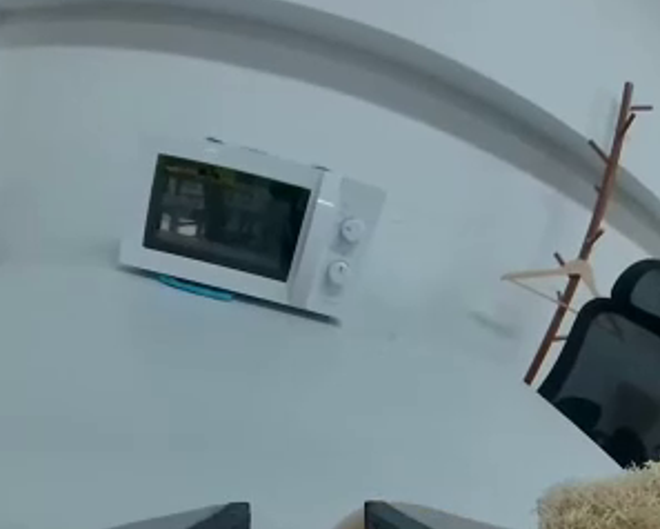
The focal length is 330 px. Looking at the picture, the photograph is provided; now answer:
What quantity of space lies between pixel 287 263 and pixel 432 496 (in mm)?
427

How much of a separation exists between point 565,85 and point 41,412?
54.36 inches

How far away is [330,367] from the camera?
0.414 m

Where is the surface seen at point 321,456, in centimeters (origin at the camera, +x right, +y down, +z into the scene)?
(-0.6, 15.0, 23.4)

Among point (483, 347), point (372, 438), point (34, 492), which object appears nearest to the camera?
point (34, 492)

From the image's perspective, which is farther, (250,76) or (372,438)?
(250,76)

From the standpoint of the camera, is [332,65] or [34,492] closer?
[34,492]

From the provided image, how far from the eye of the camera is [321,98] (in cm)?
100.2

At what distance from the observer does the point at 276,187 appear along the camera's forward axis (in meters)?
0.554

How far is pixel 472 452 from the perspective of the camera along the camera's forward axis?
0.301 meters

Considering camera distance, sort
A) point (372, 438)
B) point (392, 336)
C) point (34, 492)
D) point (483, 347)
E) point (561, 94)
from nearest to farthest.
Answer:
point (34, 492), point (372, 438), point (392, 336), point (561, 94), point (483, 347)

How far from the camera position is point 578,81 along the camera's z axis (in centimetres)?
92.7

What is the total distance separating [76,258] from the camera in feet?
1.825

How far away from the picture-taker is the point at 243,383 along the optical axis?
0.311 m

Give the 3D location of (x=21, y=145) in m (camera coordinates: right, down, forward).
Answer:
(-1.016, -0.463, 0.892)

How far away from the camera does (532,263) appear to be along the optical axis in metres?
1.154

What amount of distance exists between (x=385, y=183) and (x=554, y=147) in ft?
2.108

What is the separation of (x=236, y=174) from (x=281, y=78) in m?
0.599

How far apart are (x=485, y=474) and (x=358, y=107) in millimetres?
1008

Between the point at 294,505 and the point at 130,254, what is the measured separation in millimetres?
522

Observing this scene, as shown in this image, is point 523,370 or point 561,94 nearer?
point 561,94

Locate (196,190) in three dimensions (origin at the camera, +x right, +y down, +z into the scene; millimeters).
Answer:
(-218, -129, 542)

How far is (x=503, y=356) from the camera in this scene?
1.202 metres
